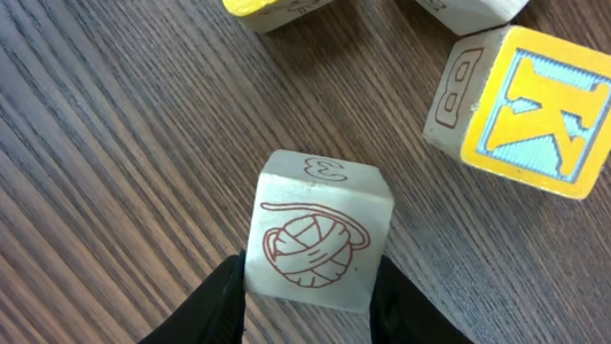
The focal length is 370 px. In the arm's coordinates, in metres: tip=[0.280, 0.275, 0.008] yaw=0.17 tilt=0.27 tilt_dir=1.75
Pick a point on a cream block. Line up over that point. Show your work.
Cream block: pixel (318, 232)
Spot straight below the gripper: (307, 272)
Gap right in the image ~ 0.003 m
Gap up in the image ~ 0.015 m
Image right, in the arm's axes = (cos(yaw), sin(yaw)) = (cos(0.17), sin(0.17)) = (0.986, 0.169)
Image up, in the arm's axes = (-sin(yaw), cos(yaw)) = (-0.169, 0.986)
Move = gap right * image right + gap up * image up = 0.003 * (0.986, 0.169) + 0.015 * (-0.169, 0.986) = (0.000, 0.015) m
New position = tip + move = (0.280, 0.275) + (0.000, 0.015) = (0.280, 0.290) m
Distance to move = sqrt(0.000**2 + 0.015**2) = 0.015 m
Lined up before moving (within 0.02 m)? 0.015 < 0.02, so yes
